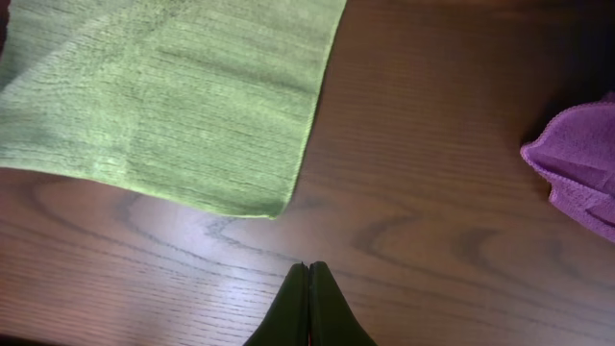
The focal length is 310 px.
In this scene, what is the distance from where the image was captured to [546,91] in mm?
262

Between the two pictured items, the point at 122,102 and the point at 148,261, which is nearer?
the point at 122,102

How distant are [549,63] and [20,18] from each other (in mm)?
464

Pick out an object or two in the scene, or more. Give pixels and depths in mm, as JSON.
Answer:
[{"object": "purple cloth", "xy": [577, 183], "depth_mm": 247}]

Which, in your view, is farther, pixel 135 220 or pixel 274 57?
pixel 135 220

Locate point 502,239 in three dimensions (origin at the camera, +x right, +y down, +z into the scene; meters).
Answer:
(0.182, 0.063, 0.284)

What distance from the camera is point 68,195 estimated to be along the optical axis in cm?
30.2

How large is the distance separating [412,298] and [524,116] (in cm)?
19.2

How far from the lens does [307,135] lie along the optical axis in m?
0.279

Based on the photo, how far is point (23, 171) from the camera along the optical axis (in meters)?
0.301

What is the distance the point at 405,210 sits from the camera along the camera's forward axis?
0.285m

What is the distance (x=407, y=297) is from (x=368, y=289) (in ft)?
0.126

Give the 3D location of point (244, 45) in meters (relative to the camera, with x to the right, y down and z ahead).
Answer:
(-0.052, -0.108, 0.268)

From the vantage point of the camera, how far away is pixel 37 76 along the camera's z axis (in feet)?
0.938

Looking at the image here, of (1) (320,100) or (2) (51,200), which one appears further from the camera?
(2) (51,200)

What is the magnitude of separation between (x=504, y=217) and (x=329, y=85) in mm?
198

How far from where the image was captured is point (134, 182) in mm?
296

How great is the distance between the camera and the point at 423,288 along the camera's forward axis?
296 millimetres
